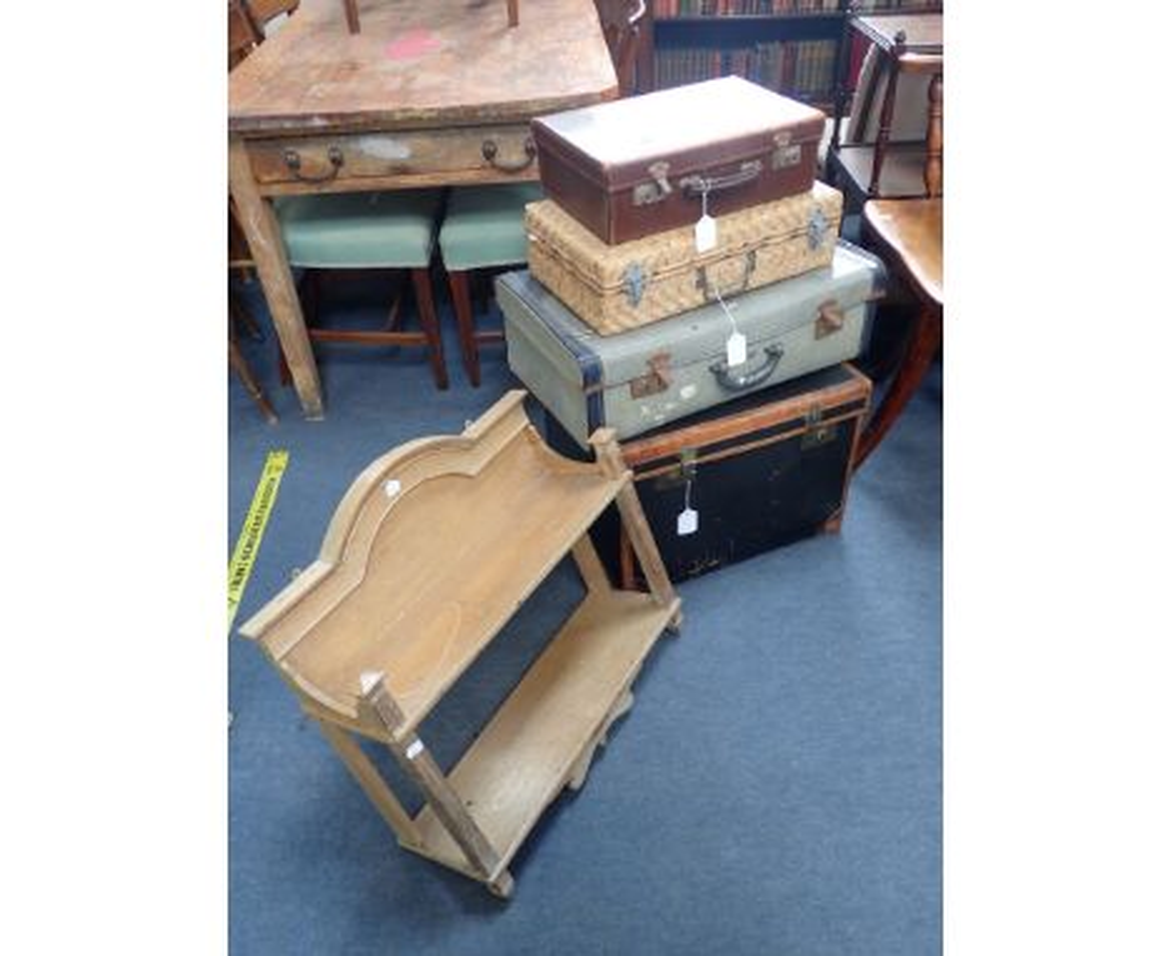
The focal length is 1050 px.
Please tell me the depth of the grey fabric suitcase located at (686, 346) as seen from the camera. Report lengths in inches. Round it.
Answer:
I'd estimate 65 in.
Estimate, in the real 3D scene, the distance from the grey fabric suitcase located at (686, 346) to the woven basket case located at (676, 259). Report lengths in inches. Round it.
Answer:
Looks like 5 in.
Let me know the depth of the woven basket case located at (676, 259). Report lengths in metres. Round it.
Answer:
About 1.63 m.
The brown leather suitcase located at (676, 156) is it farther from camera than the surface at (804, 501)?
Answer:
No
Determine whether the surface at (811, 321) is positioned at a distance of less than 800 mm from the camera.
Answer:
No
